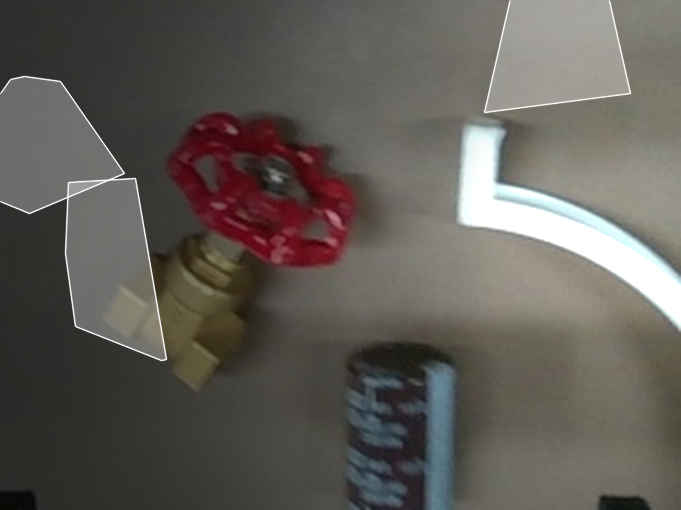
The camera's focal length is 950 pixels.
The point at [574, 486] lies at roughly 277 mm from the camera.
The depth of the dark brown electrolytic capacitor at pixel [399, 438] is 251 mm.
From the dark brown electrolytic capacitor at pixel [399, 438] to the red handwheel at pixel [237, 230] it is 71 mm.
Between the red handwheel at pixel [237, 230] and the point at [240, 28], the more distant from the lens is the point at [240, 28].
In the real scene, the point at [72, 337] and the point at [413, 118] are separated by 125 mm, point to point.
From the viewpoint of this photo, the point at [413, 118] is 264 mm away.
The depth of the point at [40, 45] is 278 mm.
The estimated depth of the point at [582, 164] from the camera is 258 mm.
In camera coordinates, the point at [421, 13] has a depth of 257 mm.
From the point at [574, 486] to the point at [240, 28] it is 164 mm.
